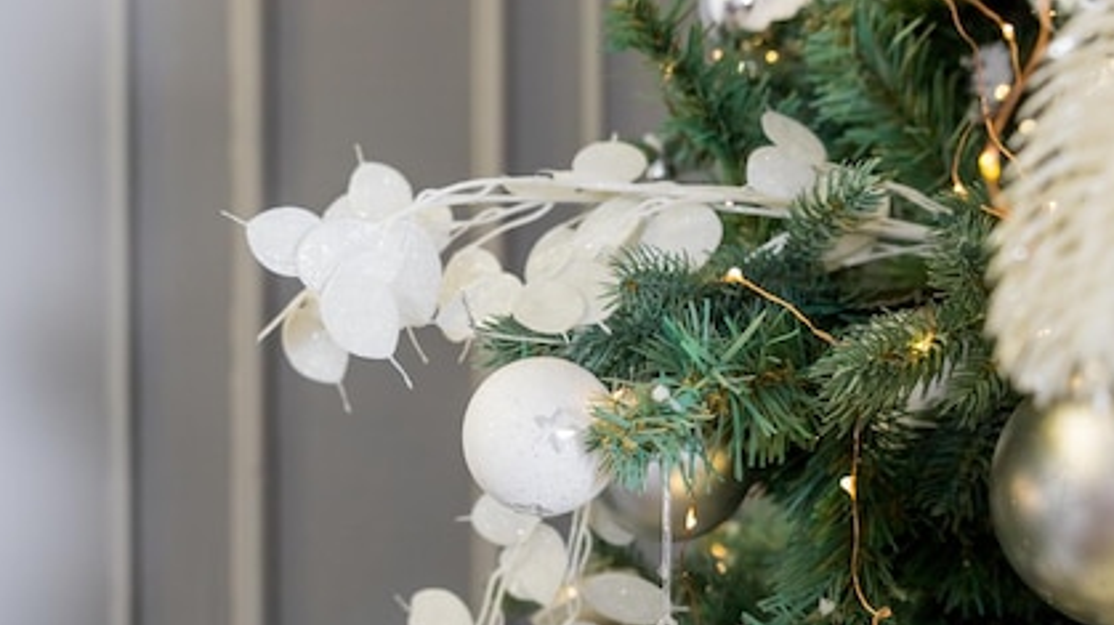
the white christmas ornament ball at (535, 434) camera depth - 84 centimetres
the white christmas ornament ball at (535, 434) width across - 7 centimetres
